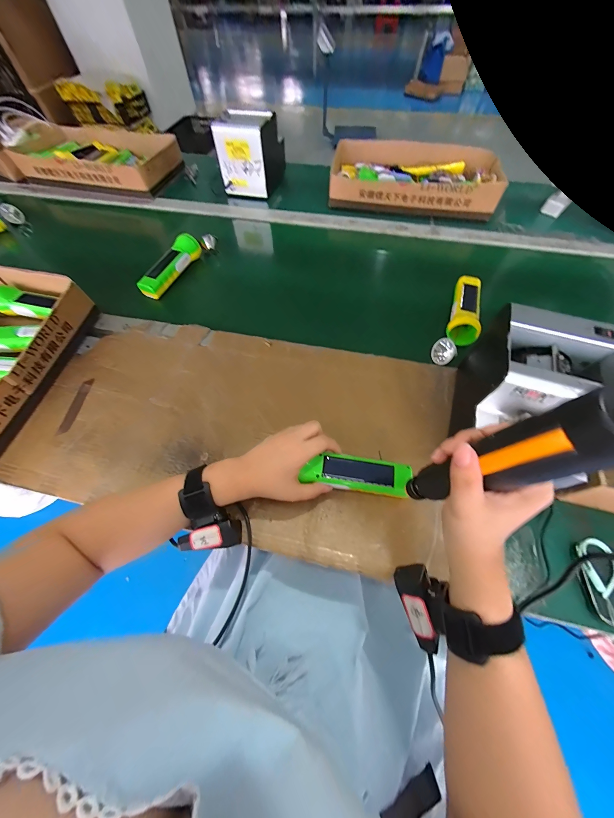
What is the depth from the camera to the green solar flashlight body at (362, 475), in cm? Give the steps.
Opposite edges: (303, 465), (409, 481)
Physical span across the view ≈ 14.2 cm
Apparent span = √((409 − 303)² + (481 − 465)²) = 107 px
Focal length ≈ 280 px
Depth = focal length × physical span / apparent span = 280 × 14.2 / 107 = 37.2 cm
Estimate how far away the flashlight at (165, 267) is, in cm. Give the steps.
Opposite edges: (196, 239), (142, 294)
Physical span across the view ≈ 17.0 cm
Apparent span = √((196 − 142)² + (294 − 239)²) = 77 px
Depth = focal length × physical span / apparent span = 280 × 17.0 / 77 = 61.8 cm
